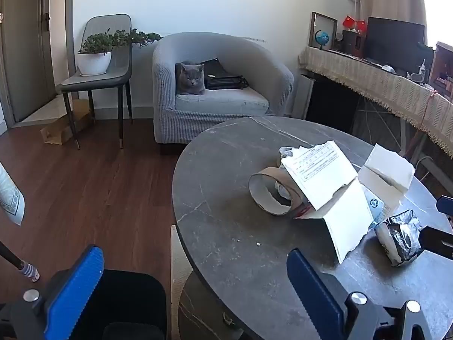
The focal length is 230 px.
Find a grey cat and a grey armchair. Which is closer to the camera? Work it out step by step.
Grey cat: pixel (190, 75), depth ≈ 97.3 cm
Grey armchair: pixel (179, 116), depth ≈ 108.7 cm
Comparison: 97.3 < 108.7
Closer to the camera: grey cat
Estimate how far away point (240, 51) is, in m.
1.281
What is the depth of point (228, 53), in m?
1.327
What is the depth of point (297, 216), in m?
0.206
